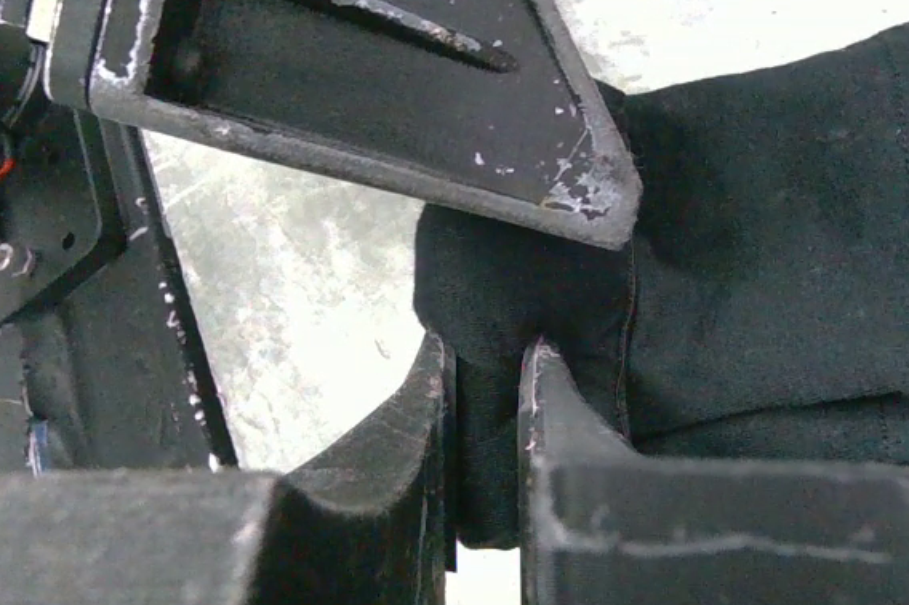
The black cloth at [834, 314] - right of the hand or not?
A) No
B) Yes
B)
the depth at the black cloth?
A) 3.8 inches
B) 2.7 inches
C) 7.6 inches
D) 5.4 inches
D)
